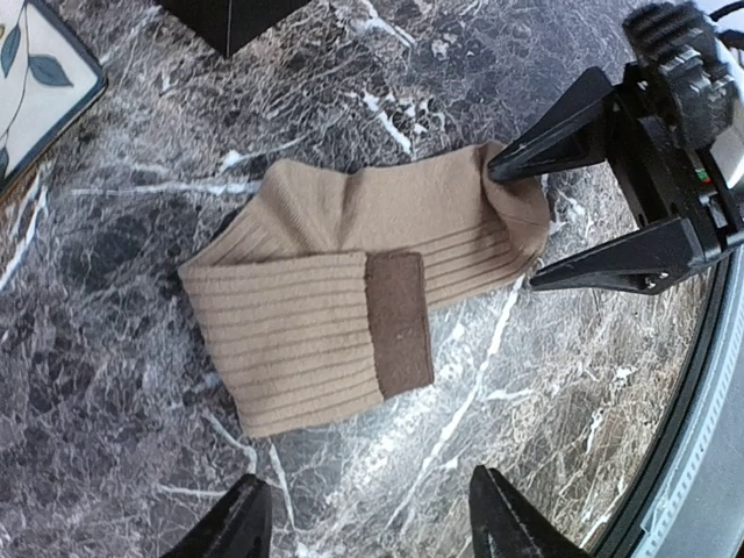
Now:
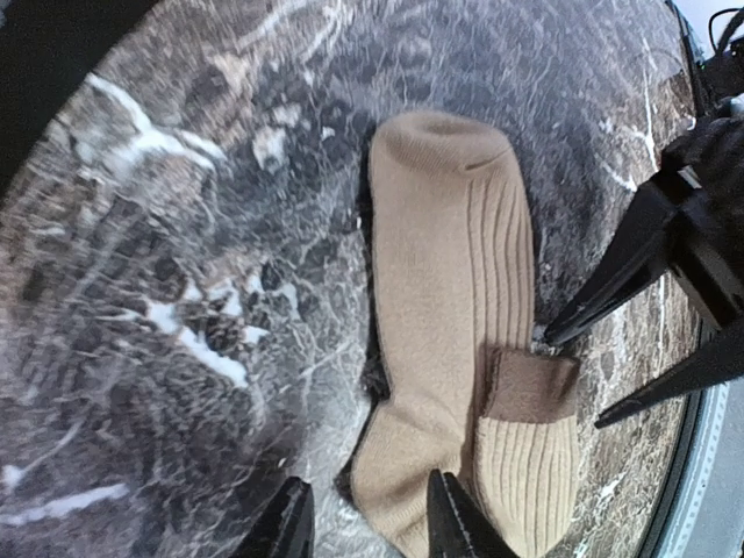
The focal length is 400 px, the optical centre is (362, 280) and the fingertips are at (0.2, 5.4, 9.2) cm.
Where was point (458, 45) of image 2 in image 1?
[547, 36]
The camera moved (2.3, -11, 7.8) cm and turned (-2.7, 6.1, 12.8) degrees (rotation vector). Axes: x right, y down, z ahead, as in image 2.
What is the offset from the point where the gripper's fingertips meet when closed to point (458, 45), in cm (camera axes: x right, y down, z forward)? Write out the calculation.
In image 1: (547, 36)
Lens distortion: too large to triangulate
Depth by eye ~ 17.2 cm
Right of the camera ~ 4.8 cm
Down from the camera ~ -11.7 cm
Offset = (right, down, depth) - fingertips = (4.8, -11.7, 17.2) - (0.2, 5.4, 9.2) = (4.6, -17.1, 8.0) cm
Is that point where the fingertips would close? no
